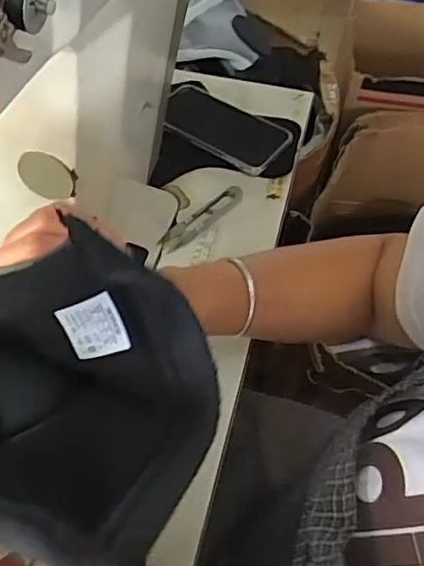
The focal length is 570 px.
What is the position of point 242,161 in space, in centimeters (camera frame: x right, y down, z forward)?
(3.4, -14.0, 66.0)

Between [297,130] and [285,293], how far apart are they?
322 millimetres

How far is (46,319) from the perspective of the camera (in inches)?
11.12

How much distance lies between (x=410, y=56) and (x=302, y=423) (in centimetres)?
97.8

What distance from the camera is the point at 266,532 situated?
0.54m

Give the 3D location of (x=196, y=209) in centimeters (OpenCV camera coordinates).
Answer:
(-1.8, -8.1, 62.0)

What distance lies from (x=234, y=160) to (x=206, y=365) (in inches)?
15.69

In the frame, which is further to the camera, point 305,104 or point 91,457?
point 305,104

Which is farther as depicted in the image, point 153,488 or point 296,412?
point 296,412

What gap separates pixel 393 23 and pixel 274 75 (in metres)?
0.37

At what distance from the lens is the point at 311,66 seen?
116.2cm

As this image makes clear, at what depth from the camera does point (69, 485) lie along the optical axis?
314mm

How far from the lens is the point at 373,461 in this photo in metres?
0.31

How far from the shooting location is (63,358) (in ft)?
0.98

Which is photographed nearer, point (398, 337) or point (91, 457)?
point (91, 457)

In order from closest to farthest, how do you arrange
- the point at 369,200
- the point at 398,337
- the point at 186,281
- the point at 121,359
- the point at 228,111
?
1. the point at 121,359
2. the point at 186,281
3. the point at 398,337
4. the point at 228,111
5. the point at 369,200

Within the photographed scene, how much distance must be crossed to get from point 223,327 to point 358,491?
17.6 cm

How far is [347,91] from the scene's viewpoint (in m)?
1.15

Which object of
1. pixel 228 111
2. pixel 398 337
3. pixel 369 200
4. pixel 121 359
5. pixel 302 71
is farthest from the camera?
pixel 369 200

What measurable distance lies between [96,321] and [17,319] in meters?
0.04

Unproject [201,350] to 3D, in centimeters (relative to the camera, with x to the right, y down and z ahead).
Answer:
(-0.6, 3.5, 30.3)

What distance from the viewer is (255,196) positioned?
0.64m

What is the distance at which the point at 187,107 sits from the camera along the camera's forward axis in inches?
27.47
